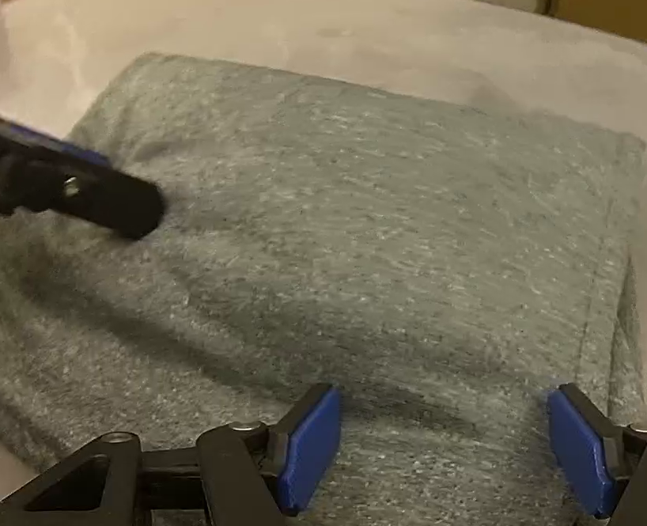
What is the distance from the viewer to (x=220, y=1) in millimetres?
535

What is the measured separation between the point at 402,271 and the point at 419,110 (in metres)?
0.057

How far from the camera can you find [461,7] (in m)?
0.485

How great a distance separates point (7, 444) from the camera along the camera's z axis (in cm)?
18.3

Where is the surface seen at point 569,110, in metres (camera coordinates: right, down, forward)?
(0.149, -0.097, 0.334)

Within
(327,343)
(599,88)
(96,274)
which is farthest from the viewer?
(599,88)

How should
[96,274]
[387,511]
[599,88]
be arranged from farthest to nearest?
[599,88] > [96,274] > [387,511]

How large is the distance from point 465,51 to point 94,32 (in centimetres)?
34.9

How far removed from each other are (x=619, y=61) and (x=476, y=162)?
1.015 feet

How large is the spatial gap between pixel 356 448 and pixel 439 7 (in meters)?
0.452

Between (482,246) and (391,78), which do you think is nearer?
(482,246)

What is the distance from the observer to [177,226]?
193 mm

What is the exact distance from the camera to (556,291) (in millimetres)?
158

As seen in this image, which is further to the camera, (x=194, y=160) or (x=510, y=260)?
(x=194, y=160)

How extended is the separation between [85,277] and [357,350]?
10.2 centimetres

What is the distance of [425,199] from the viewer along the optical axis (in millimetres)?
167

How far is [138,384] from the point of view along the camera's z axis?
0.155m

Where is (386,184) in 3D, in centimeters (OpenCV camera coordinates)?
(1.8, -2.3, 17.1)

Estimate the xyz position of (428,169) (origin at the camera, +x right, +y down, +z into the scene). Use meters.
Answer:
(0.031, -0.028, 0.172)

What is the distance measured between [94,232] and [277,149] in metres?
0.071

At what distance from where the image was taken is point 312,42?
0.431m

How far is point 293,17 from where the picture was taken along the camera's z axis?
47.6 centimetres

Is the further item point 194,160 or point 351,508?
point 194,160
